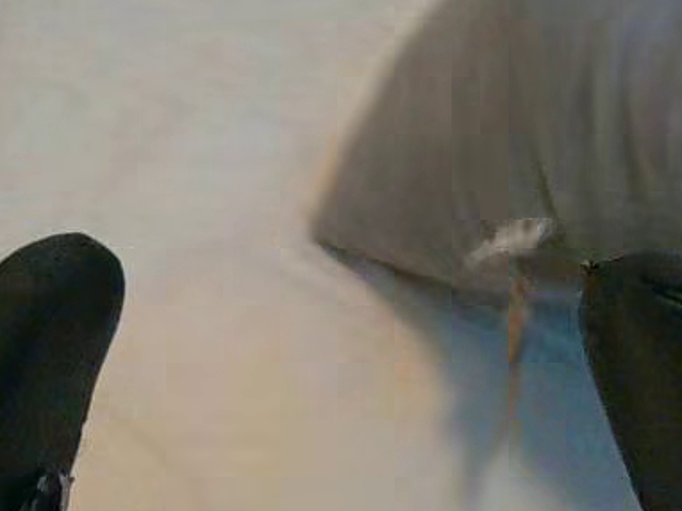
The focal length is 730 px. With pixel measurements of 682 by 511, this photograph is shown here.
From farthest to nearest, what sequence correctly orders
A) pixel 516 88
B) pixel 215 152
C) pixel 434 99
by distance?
pixel 215 152
pixel 434 99
pixel 516 88

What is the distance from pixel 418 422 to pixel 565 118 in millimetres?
166

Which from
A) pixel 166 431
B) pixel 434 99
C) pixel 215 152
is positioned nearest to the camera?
pixel 434 99

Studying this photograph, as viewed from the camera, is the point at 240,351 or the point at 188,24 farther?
the point at 188,24

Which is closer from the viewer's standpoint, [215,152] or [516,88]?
[516,88]

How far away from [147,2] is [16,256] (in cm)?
52.0

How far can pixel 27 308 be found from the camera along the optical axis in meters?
0.08

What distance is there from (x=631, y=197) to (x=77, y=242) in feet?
0.42

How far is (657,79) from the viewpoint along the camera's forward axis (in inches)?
6.42

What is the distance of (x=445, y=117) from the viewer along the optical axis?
0.25m

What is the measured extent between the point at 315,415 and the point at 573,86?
0.19 meters

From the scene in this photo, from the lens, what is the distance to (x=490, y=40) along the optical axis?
220 millimetres

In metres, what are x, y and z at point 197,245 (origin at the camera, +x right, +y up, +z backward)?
(-0.076, 0.005, -0.383)

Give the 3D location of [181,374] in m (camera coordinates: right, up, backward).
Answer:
(-0.073, -0.054, -0.332)

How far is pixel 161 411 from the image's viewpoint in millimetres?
319

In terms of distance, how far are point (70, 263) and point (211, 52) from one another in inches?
17.42

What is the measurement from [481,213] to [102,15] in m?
0.43

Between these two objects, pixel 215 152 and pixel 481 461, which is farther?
pixel 215 152

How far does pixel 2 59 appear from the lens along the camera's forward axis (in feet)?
1.69

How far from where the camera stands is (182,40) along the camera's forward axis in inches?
20.37

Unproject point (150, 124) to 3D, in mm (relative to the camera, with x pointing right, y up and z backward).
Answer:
(-121, 83, -453)

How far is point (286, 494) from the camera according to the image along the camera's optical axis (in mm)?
295

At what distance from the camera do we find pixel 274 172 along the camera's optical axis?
1.375 feet
